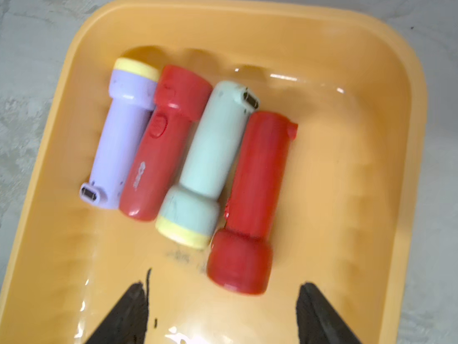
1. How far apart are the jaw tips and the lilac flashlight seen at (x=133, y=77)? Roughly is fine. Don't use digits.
nineteen centimetres
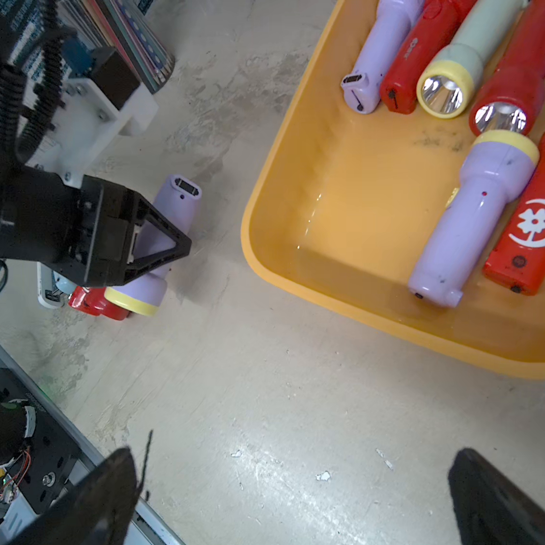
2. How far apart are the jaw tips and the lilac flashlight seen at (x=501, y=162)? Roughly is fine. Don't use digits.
twenty-four centimetres
